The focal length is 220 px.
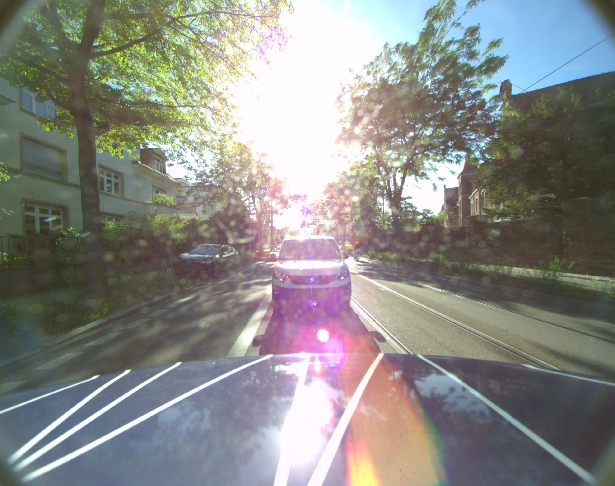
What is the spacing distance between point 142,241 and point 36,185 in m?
5.68

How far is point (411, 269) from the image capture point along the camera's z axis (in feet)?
41.3

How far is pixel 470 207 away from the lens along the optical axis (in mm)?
54728

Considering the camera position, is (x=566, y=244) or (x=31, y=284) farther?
(x=566, y=244)

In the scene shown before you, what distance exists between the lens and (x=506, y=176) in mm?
12739

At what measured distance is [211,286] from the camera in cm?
917

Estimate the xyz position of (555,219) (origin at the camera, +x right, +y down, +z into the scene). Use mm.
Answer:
(9955, -1038, 8707)

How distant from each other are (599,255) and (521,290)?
366cm

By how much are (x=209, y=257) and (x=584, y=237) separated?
49.4ft

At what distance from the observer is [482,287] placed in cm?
778

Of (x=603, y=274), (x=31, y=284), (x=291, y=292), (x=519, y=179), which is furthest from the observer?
(x=519, y=179)

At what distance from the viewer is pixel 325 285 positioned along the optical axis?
14.0 feet

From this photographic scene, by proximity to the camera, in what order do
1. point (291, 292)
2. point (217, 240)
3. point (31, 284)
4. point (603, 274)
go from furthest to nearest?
point (217, 240) → point (603, 274) → point (31, 284) → point (291, 292)

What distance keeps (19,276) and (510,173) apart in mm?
22439

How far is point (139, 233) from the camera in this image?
433 inches

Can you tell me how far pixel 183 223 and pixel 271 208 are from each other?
2145 centimetres

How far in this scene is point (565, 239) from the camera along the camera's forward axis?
8.33 meters

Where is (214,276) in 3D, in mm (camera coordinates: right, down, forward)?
(-4515, 1468, 10369)

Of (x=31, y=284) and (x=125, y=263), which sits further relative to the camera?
(x=125, y=263)

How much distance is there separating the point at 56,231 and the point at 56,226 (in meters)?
0.43

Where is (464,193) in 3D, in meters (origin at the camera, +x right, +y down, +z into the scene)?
(39.78, -13.37, 55.28)

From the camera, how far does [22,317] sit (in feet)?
13.1

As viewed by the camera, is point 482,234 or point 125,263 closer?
point 125,263
